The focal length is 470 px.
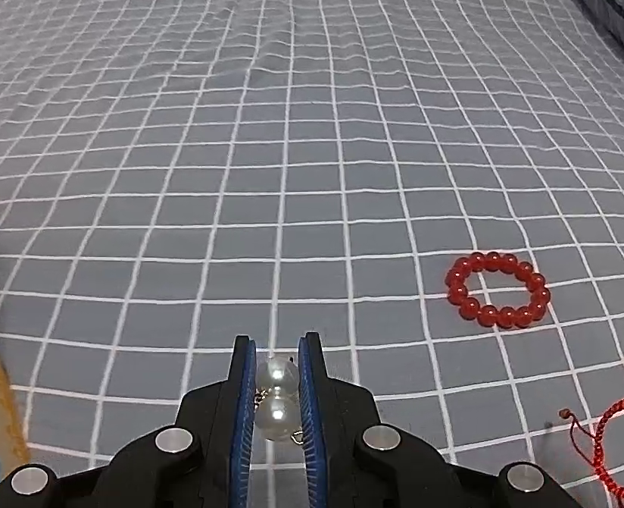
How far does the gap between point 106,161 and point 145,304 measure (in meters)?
0.180

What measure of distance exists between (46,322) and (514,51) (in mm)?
688

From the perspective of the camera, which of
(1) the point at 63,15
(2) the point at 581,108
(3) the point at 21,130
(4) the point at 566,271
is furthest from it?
(1) the point at 63,15

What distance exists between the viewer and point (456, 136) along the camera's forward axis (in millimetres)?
452

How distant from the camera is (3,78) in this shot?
1.737 ft

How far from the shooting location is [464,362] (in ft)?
0.902

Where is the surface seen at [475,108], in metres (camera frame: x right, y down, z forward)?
(0.191, -0.164, 0.495)

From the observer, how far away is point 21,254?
31.5cm

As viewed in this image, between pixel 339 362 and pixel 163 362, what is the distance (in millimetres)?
106

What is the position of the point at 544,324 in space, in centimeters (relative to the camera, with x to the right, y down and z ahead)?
(16.3, 4.9, 29.4)

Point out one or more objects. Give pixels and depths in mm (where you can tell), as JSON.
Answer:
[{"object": "red bead bracelet", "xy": [498, 292]}, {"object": "bed", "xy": [279, 86], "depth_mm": 504}, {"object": "pearl earring", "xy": [276, 396], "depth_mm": 113}]

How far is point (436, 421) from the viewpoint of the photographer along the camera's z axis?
247 mm

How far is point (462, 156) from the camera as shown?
0.427m

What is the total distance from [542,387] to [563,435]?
0.035 meters

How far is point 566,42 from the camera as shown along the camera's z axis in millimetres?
659

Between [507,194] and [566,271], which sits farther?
[507,194]

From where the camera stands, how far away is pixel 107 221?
1.137 ft

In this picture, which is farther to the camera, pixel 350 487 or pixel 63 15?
pixel 63 15
